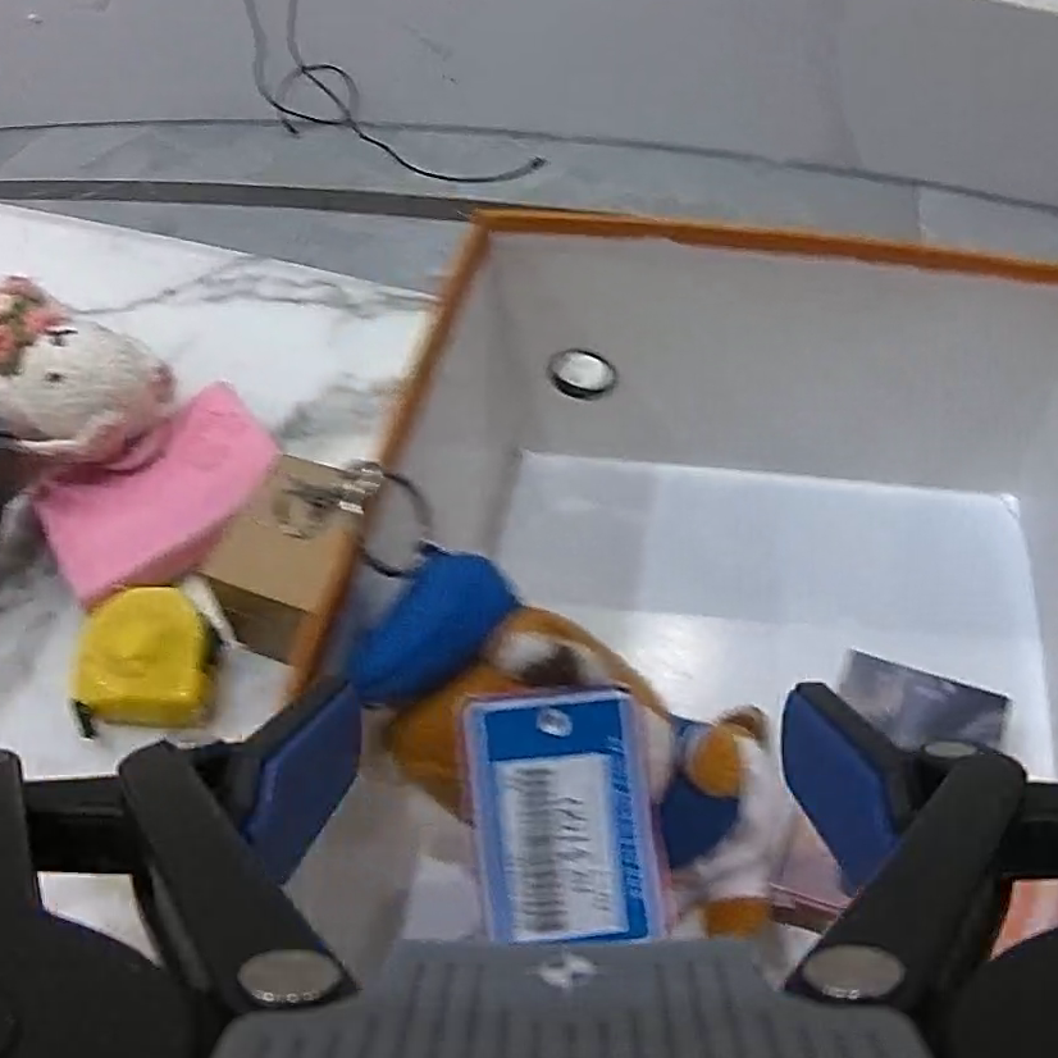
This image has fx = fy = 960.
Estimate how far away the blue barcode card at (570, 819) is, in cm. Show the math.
Actual size ≈ 3.6 cm
Edges: (474, 831), (654, 809)
Size in the image = √((654 − 474)² + (831 − 809)²) = 181 px
Distance from the camera = focal length × actual size ÷ size in the image = 960 × 3.6 ÷ 181 = 19.1 cm
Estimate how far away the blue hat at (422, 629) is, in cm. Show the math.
Actual size ≈ 2.2 cm
Edges: (391, 604), (469, 666)
Size in the image = √((469 − 391)² + (666 − 604)²) = 100 px
Distance from the camera = focal length × actual size ÷ size in the image = 960 × 2.2 ÷ 100 = 21.1 cm
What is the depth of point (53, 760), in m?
0.289
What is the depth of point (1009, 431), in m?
0.327
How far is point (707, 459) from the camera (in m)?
0.368
